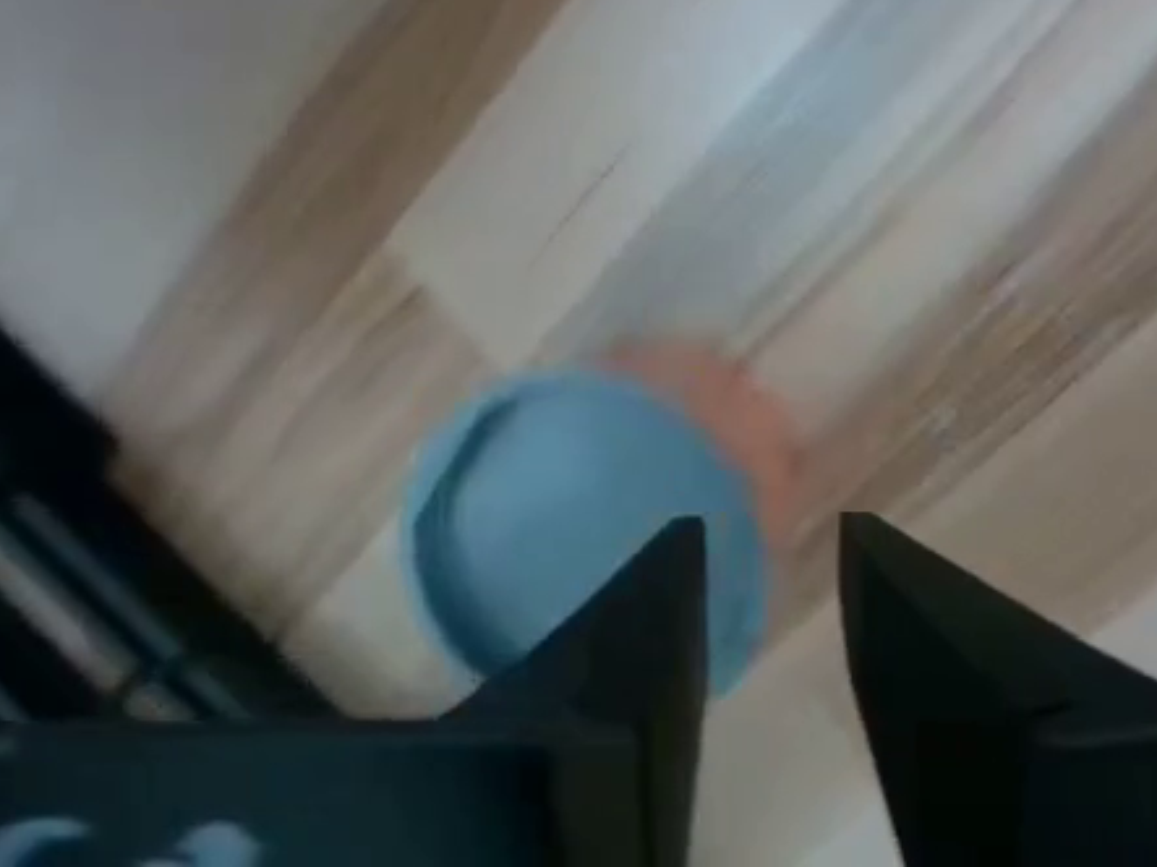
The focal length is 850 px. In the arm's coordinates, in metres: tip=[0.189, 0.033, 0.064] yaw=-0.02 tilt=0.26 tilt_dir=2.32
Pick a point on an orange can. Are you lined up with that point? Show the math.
Orange can: at (594, 534)
Where the gripper would land: (804, 438)
Offset right in the picture ≈ -0.029 m
Offset up in the picture ≈ -0.005 m
Picture right, in the arm's axes = (cos(yaw), sin(yaw)) = (cos(-0.02), sin(-0.02)) = (1.000, -0.020)
Picture up, in the arm's axes = (-sin(yaw), cos(yaw)) = (0.020, 1.000)
Move = offset right × picture right + offset up × picture up = -0.029 × (1.000, -0.020) + (-0.005) × (0.020, 1.000) = (-0.029, -0.004) m
Goal = tip + move = (0.189, 0.033) + (-0.029, -0.004) = (0.160, 0.029) m
Length of the move = √((-0.029)² + (-0.004)²) = 0.029 m
Lined up (within 0.02 m)? 0.029 ≥ 0.02, so no
